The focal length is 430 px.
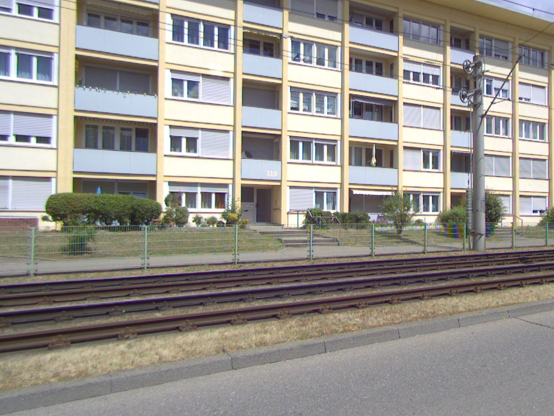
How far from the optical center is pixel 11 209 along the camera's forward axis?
754 inches

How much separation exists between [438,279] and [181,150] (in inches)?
598

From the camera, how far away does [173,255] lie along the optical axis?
44.6 feet

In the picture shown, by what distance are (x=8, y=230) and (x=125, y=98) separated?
734cm

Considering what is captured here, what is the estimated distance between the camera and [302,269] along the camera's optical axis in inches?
467

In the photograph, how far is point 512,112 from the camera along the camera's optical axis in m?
28.9

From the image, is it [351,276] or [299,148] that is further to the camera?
[299,148]

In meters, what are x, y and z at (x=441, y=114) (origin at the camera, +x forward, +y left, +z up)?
(26.98, -10.67, 5.82)

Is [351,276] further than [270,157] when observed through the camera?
No

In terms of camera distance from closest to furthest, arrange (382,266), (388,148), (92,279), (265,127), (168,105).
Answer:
1. (92,279)
2. (382,266)
3. (168,105)
4. (265,127)
5. (388,148)

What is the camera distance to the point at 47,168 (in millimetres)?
19606

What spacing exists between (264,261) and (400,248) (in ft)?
18.4

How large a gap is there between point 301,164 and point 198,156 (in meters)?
5.54

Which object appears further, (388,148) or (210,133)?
(388,148)

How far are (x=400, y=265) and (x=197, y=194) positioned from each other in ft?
41.8

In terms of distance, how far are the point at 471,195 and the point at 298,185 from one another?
9539 millimetres

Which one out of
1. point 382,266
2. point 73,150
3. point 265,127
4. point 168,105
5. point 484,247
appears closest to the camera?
point 382,266

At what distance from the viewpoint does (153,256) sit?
44.5 ft

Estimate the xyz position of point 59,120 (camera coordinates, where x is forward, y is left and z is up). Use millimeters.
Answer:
(19551, 9344, 3653)

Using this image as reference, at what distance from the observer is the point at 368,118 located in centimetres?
2483

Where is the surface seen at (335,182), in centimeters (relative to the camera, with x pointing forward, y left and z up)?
(2436, -334, 139)

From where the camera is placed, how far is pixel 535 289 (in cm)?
729

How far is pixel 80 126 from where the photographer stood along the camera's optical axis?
2095 cm
